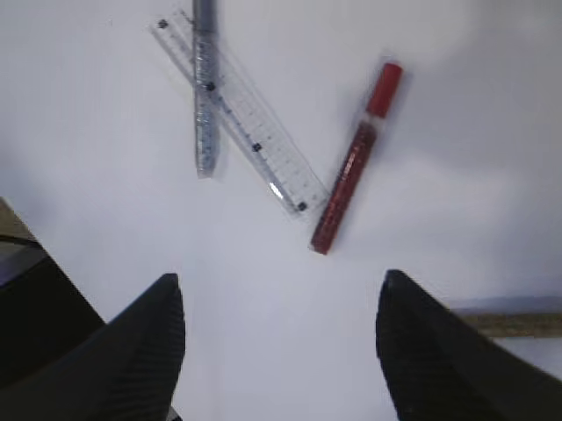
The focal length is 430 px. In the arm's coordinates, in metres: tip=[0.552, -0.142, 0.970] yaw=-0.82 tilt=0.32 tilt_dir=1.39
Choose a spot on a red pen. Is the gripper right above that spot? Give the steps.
Red pen: at (351, 171)
Going straight down, the gripper lands at: (324, 187)
Error right in the image ≈ 0.018 m
Error up in the image ≈ 0.012 m
Image right, in the arm's axes = (cos(yaw), sin(yaw)) = (cos(-0.82), sin(-0.82)) = (0.682, -0.731)
Image up, in the arm's axes = (-sin(yaw), cos(yaw)) = (0.731, 0.682)
Move = error right * image right + error up * image up = 0.018 * (0.682, -0.731) + 0.012 * (0.731, 0.682) = (0.021, -0.005) m
Goal = tip + move = (0.552, -0.142) + (0.021, -0.005) = (0.573, -0.147) m
Length of the move = sqrt(0.021^2 + (-0.005)^2) = 0.022 m
Lined up (within 0.02 m)? 0.022 >= 0.02, so no
